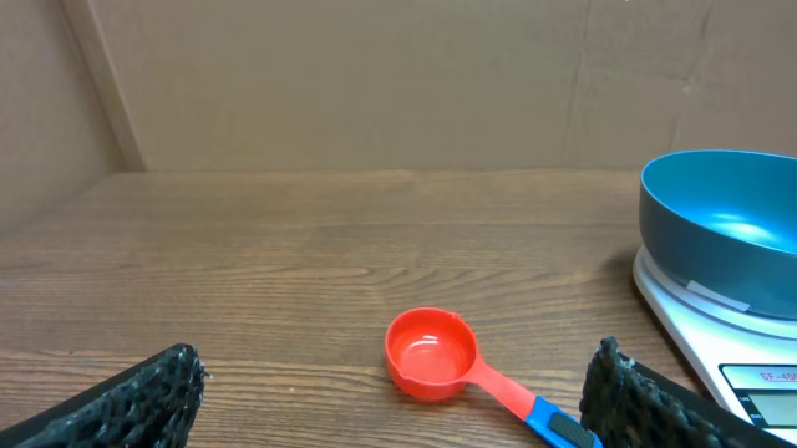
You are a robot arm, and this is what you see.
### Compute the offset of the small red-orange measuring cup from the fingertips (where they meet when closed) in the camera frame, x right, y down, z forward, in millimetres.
(27, 64, 193)

